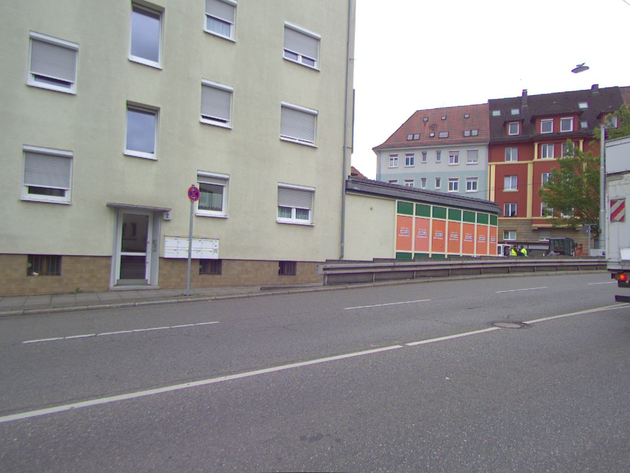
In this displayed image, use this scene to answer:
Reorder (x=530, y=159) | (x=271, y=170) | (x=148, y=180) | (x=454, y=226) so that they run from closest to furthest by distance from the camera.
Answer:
(x=148, y=180)
(x=271, y=170)
(x=454, y=226)
(x=530, y=159)

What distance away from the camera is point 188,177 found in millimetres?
12318

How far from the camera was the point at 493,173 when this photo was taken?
48.6 meters

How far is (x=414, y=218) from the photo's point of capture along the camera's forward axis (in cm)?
1813

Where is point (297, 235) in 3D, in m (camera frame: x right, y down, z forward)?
(-0.67, -0.03, 14.58)

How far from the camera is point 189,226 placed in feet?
40.5

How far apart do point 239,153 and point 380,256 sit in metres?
6.21

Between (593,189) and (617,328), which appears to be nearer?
(617,328)

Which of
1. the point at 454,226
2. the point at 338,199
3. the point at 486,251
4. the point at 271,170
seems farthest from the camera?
the point at 486,251

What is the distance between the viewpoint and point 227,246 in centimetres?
1302

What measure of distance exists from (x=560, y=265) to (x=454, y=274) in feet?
30.6

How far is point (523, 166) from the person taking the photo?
47516mm

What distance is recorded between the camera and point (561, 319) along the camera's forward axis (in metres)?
7.44

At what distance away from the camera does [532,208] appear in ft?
151

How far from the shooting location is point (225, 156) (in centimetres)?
1297

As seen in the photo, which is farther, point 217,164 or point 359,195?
point 359,195

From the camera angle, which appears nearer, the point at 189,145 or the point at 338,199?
the point at 189,145

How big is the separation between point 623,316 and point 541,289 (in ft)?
13.5

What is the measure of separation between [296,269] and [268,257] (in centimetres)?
126

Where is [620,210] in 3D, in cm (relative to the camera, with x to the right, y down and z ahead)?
(578, -47, 745)

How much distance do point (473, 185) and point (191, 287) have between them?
51053 mm

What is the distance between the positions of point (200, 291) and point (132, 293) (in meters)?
1.77

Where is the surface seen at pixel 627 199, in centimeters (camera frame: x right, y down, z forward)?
(584, -66, 736)
